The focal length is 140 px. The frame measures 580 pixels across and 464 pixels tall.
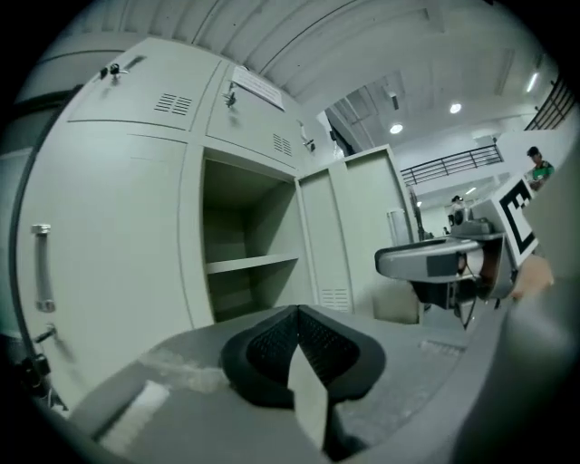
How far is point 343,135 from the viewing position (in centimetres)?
371.1

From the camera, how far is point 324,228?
0.341 metres

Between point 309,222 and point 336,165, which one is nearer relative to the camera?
point 336,165

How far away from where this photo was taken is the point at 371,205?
0.281 meters

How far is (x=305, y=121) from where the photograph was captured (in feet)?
1.656

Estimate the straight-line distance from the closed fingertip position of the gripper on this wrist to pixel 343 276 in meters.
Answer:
0.237

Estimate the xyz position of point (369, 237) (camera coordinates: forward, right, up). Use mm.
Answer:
(285, 171, -6)

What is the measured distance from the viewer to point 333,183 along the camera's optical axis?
313 mm

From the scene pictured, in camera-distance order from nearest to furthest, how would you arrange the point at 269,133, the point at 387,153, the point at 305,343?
the point at 305,343, the point at 387,153, the point at 269,133

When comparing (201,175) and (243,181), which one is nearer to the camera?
(201,175)

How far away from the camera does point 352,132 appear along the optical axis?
3.621m

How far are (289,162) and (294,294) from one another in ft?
1.314

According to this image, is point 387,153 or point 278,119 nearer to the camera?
point 387,153

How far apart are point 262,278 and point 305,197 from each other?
37.4cm

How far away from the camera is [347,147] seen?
399.6 cm

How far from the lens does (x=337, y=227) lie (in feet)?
1.049

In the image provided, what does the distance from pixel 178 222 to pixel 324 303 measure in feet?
1.198

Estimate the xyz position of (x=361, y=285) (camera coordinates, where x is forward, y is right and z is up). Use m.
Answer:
(0.285, 0.156, -0.117)

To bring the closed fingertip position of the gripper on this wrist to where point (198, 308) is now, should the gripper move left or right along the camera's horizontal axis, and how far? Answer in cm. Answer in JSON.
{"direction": "left", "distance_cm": 14.2}

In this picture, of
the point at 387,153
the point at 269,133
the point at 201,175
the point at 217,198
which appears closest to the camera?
the point at 201,175

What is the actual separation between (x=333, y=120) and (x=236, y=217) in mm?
4250

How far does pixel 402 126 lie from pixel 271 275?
6.066 metres

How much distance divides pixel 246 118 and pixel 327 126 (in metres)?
2.543

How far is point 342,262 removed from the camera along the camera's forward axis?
31.4cm

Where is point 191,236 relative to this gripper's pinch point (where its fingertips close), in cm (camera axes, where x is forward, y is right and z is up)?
(6.0, -15.4, 5.1)

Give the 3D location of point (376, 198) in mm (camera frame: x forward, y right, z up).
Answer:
(274, 187, 83)

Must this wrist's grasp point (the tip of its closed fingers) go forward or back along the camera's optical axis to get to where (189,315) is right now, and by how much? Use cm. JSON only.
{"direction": "forward", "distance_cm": 3.5}
